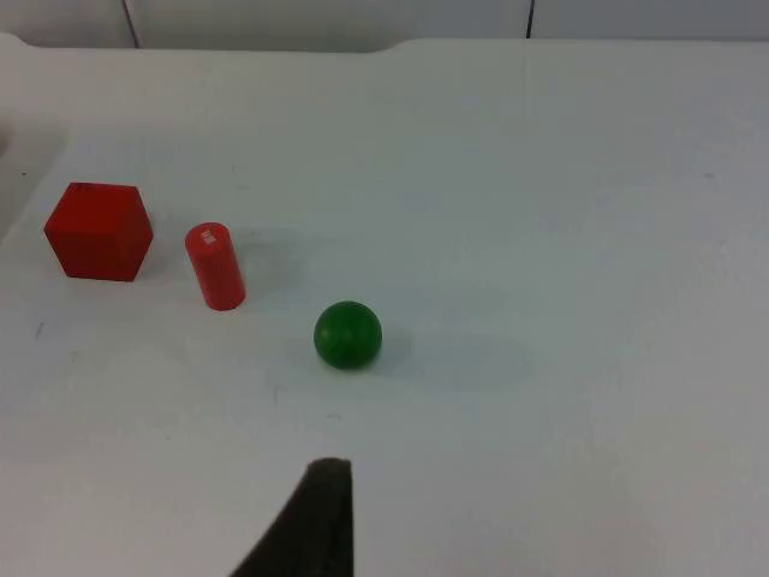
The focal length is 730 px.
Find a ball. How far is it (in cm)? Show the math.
Position in the image: (346, 334)
Edges: (347, 301), (347, 370)
Size in the image = 370 - 301 = 69 px
Real size: about 4.4 cm
Distance = focal length * real size / size in the image = 730 * 4.4 / 69 = 46.6 cm
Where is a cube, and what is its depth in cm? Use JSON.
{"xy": [99, 231], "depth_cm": 49.3}
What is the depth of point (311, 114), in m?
0.657
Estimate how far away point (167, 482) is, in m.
0.425
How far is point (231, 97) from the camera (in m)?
0.676
